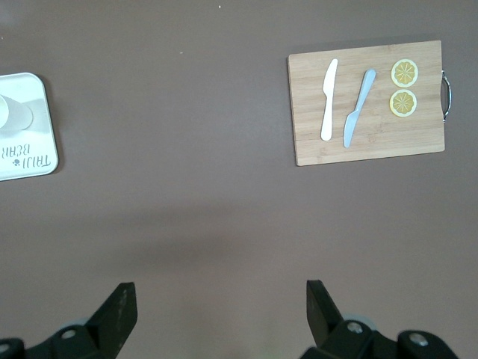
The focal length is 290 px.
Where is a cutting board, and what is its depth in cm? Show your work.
Pixel: (382, 134)
Endpoints: (292, 110), (440, 96)
Span in pixels = sqrt((440 - 292)^2 + (110 - 96)^2) = 149 px
Real span: about 32.8 cm
Distance = focal length * real span / span in pixels = 290 * 32.8 / 149 = 63.8 cm
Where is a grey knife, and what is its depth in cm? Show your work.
Pixel: (369, 76)
Endpoints: (343, 143), (371, 69)
Span in pixels = sqrt((371 - 343)^2 + (143 - 69)^2) = 79 px
Real span: about 16.8 cm
Distance = focal length * real span / span in pixels = 290 * 16.8 / 79 = 61.7 cm
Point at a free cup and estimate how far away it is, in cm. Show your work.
Pixel: (16, 114)
Endpoints: (16, 101), (16, 129)
Span in pixels = 129 - 101 = 28 px
Real span: about 5.7 cm
Distance = focal length * real span / span in pixels = 290 * 5.7 / 28 = 59.0 cm
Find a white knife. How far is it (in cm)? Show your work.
Pixel: (329, 81)
Endpoints: (325, 140), (331, 62)
Span in pixels = sqrt((331 - 325)^2 + (140 - 62)^2) = 78 px
Real span: about 16.7 cm
Distance = focal length * real span / span in pixels = 290 * 16.7 / 78 = 62.1 cm
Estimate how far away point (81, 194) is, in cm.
64.6
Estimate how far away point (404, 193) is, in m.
0.652
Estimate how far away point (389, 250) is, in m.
0.664
